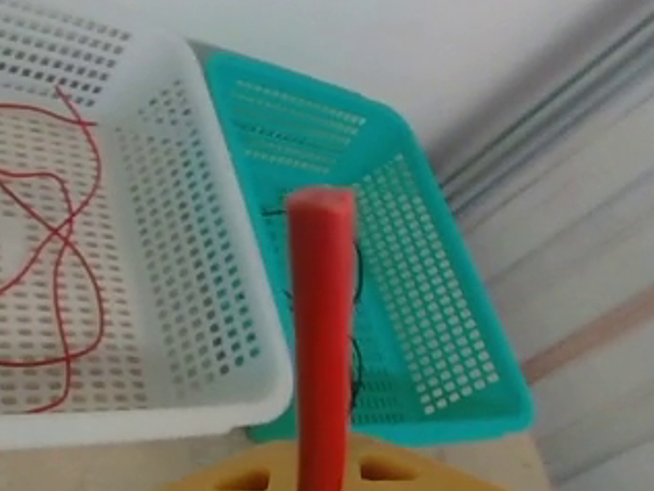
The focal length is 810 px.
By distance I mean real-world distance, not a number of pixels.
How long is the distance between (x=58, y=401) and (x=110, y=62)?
277 millimetres

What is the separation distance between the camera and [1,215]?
1.874 ft

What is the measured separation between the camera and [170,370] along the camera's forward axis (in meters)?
0.584

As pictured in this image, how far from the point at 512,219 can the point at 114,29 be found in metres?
0.562

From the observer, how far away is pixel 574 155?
943mm

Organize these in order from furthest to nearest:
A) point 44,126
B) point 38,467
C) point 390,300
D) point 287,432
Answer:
1. point 390,300
2. point 44,126
3. point 287,432
4. point 38,467

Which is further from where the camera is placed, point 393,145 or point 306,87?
point 393,145

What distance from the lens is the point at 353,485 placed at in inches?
3.10

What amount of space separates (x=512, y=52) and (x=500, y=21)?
0.067 m

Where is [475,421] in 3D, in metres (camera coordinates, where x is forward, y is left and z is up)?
(0.634, -0.114, -0.134)

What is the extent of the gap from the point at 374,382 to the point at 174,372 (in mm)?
227

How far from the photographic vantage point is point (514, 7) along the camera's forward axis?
2.890 feet

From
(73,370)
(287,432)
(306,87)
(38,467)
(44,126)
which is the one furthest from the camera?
(306,87)

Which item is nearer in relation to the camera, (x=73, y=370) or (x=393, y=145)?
(x=73, y=370)

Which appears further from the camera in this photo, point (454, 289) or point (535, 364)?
point (535, 364)

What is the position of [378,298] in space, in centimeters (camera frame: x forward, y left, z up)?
(80.9, -5.1, -5.1)

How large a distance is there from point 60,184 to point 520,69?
0.605m

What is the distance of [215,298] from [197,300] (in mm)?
17

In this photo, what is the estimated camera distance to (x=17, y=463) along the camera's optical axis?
494 millimetres

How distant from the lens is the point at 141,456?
1.817 feet

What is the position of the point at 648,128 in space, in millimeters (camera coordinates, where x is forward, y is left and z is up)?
(882, -353, 129)

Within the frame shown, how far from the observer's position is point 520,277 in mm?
979

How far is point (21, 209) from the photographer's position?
0.587 metres
